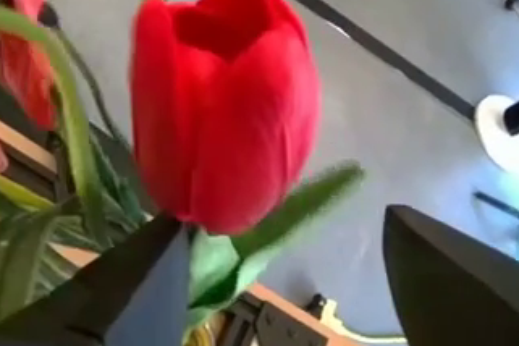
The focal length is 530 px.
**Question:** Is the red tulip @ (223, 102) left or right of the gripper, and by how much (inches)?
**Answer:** Left: 0.5 inches.

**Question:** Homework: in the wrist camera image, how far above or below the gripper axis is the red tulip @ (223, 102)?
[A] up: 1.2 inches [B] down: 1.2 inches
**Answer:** [A]

